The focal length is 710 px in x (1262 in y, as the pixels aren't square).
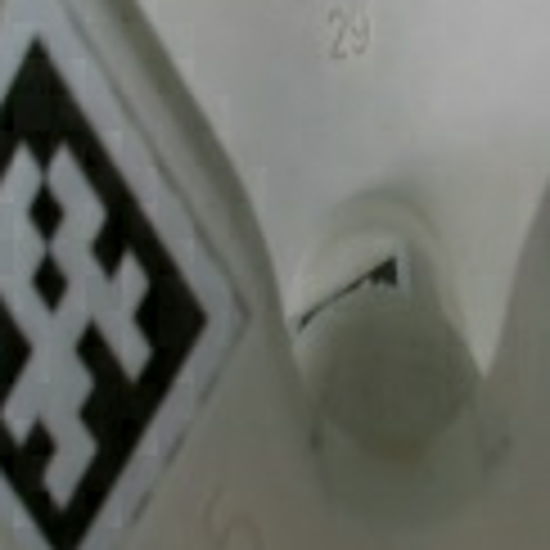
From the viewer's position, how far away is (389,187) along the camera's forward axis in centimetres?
16.8

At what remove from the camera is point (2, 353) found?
0.065 m

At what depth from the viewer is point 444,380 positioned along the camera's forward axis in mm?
108

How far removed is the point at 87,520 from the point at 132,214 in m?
0.017

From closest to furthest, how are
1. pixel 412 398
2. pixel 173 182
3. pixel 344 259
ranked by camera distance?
pixel 173 182 < pixel 412 398 < pixel 344 259

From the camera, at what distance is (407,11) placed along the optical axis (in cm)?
16.2

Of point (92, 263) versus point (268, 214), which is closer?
point (92, 263)

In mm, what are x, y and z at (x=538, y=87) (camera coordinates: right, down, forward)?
(61, -24, 160)

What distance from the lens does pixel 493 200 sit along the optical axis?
6.52 inches

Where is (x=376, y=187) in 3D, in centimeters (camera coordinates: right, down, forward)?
(2.4, -1.2, 16.8)

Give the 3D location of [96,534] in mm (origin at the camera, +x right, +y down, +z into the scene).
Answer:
(-16, 14, 67)

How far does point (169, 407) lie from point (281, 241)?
0.357 feet

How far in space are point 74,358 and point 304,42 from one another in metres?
0.110

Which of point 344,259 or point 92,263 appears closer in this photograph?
point 92,263

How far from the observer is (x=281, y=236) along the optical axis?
0.172 m

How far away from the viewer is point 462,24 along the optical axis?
0.527 feet

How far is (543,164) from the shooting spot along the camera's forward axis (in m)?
0.163

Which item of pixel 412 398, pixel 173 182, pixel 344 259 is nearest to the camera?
pixel 173 182

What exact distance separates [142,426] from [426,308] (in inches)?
2.39

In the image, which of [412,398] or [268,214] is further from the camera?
[268,214]

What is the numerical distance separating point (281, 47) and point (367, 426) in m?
0.075

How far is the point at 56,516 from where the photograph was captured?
6.7cm
